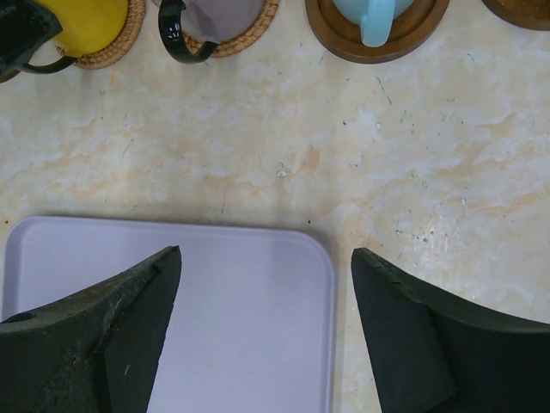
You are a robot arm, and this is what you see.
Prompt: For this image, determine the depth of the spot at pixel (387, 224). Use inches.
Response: 10.1 in

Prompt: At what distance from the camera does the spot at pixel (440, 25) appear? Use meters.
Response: 0.253 m

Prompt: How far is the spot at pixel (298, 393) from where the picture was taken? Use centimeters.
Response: 26.3 cm

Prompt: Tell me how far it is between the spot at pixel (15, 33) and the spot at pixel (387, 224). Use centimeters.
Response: 28.2 cm

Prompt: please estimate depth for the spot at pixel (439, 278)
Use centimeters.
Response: 24.8 cm

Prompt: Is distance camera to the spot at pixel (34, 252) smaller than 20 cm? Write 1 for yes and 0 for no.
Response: 0

